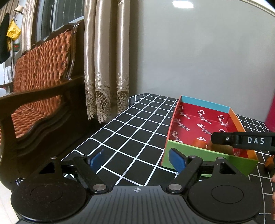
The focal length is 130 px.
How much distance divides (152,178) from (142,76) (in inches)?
20.03

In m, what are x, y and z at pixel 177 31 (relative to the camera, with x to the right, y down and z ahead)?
(0.173, -0.372, 0.433)

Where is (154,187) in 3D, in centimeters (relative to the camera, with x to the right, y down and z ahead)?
(0.9, 3.6, 6.1)

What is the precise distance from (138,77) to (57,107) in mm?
448

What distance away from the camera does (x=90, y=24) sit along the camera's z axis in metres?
0.404

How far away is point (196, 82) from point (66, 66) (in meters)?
0.632

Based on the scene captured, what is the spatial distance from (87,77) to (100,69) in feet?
0.239

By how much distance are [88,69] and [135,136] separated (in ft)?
1.265

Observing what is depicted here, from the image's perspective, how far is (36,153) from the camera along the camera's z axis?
1.393 feet

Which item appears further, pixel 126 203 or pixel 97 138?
pixel 97 138

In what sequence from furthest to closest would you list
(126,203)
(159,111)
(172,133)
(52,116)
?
1. (52,116)
2. (159,111)
3. (172,133)
4. (126,203)

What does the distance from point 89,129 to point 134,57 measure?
0.440 m

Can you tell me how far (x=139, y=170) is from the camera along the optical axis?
200 millimetres

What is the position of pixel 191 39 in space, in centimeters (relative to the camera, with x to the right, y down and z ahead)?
(22.7, -33.3, 42.2)

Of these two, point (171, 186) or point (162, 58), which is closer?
point (171, 186)

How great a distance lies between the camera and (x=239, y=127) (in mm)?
228

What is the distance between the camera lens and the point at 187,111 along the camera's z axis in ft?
1.250

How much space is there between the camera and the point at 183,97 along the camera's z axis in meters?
0.369

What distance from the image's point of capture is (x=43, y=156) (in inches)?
18.02

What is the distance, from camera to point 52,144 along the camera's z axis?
0.506 m

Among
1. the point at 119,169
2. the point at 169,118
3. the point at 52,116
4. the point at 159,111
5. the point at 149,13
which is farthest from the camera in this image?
the point at 52,116

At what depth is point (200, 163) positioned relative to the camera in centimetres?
8.5

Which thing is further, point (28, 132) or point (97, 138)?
point (28, 132)
